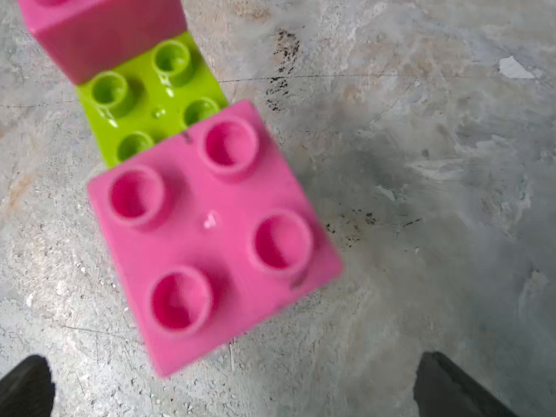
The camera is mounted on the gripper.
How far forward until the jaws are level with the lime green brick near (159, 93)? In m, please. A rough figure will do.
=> About 0.02 meters.
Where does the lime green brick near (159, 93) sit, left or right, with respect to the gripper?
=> Left, judging by the image.
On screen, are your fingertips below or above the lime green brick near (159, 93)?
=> In the camera image, the fingertips are below the lime green brick near (159, 93).
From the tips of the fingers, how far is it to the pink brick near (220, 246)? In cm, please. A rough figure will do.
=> 5 centimeters in a straight line.
